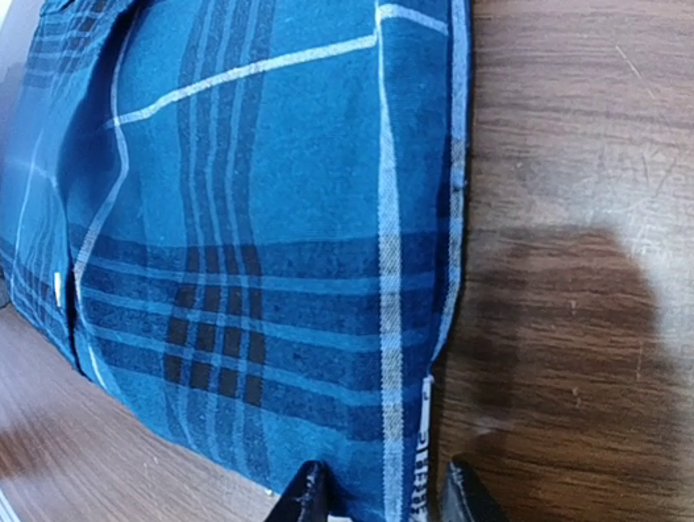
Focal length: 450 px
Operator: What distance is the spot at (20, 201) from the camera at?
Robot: 19 centimeters.
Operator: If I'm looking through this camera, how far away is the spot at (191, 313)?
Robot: 11 centimeters.
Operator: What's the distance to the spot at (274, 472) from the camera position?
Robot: 10 centimeters.
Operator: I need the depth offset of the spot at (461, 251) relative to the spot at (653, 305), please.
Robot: 2 centimeters.
